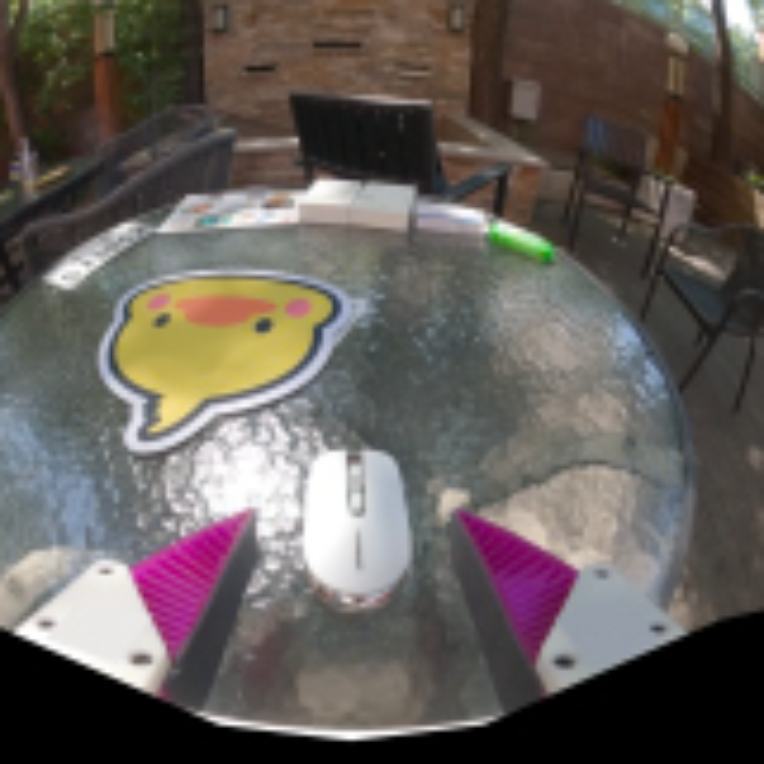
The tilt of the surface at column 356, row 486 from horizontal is 6 degrees.
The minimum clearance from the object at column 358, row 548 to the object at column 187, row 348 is 7.7 cm.
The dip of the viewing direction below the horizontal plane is 44 degrees.
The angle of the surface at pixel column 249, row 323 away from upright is 90 degrees.
